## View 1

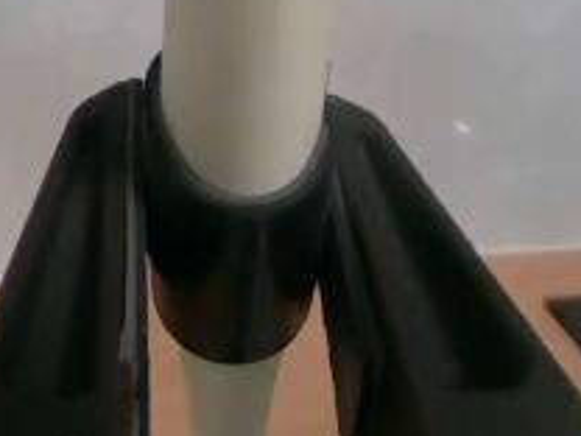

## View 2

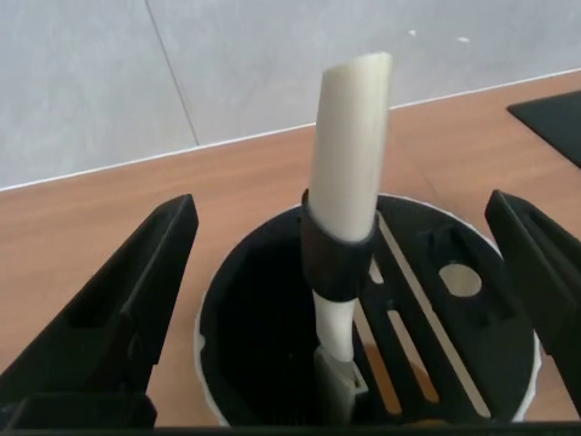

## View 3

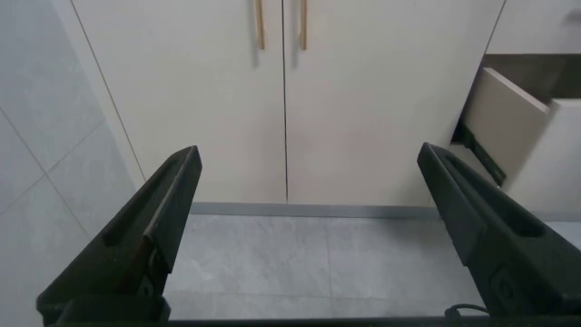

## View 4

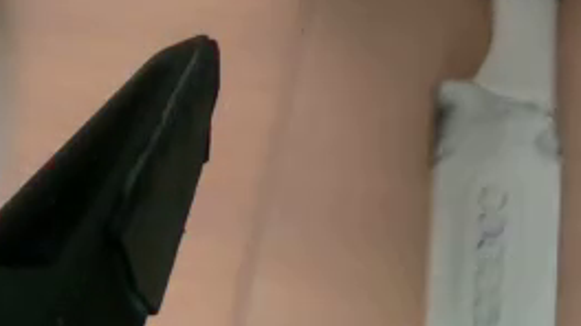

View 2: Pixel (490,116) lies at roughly 60.4cm from the camera.
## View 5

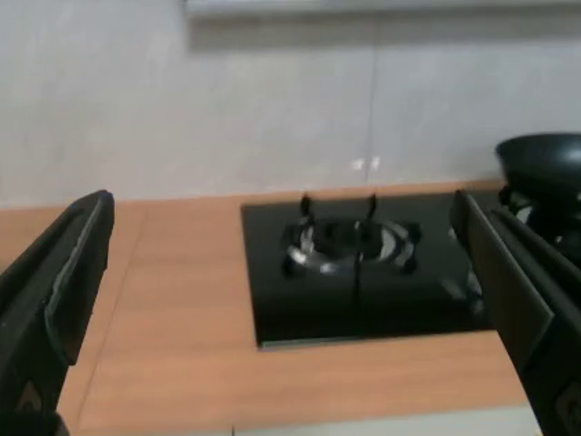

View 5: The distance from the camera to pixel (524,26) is 88.3cm.
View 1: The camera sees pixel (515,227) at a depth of 85.3cm.
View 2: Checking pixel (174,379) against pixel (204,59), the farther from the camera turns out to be pixel (204,59).
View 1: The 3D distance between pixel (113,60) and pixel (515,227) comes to 41.0cm.
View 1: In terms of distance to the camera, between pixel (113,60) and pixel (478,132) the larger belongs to pixel (478,132).
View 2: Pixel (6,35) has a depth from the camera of 51.9cm.
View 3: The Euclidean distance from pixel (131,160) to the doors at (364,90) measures 63.7cm.
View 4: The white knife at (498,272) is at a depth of 22.5cm.
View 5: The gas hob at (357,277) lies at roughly 66.9cm from the camera.
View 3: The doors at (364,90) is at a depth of 63.8cm.
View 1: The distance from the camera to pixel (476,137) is 77.9cm.
